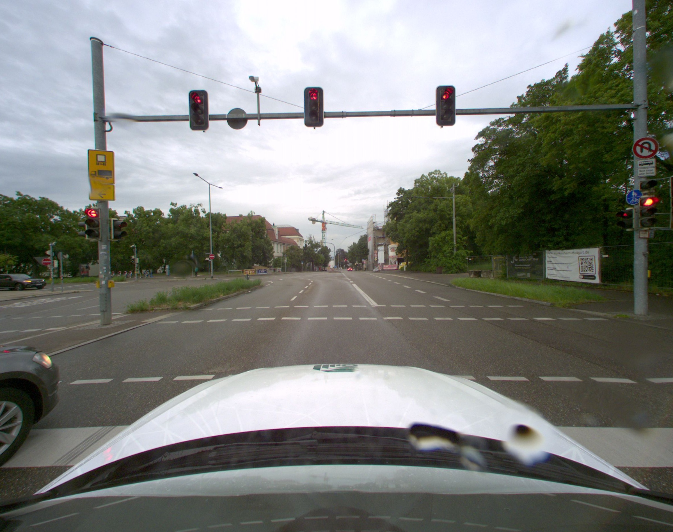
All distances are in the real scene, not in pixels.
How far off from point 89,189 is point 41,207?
5245cm

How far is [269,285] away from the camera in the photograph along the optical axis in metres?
20.1

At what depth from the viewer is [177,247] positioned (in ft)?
185

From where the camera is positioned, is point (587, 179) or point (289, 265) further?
point (289, 265)

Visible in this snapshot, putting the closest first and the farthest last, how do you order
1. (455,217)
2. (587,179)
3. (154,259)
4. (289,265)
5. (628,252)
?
(587,179) → (628,252) → (455,217) → (154,259) → (289,265)

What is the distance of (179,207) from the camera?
5798 cm

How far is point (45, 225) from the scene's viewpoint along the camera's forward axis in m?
42.9

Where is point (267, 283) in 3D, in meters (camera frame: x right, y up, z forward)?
(-5.82, -1.44, 22.72)

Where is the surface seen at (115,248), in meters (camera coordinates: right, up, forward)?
(-41.01, 3.27, 49.68)

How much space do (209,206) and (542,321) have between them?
32.8 metres

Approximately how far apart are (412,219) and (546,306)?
33.1 meters

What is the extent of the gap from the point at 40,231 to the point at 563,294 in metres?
64.2

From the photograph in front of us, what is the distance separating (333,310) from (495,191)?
1331 cm

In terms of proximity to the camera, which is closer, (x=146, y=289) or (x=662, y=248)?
(x=662, y=248)

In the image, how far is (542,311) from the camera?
28.3 ft

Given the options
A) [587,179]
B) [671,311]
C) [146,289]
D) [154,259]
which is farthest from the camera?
[154,259]

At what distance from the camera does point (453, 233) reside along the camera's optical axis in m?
34.3

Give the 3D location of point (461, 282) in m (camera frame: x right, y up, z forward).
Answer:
(7.81, -1.01, 17.22)

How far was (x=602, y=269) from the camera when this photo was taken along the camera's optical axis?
14.4 m

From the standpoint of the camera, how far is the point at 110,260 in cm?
4956

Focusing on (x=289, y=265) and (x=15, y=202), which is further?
(x=289, y=265)

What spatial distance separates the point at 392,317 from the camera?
754 centimetres

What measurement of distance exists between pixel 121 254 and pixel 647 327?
60726 mm
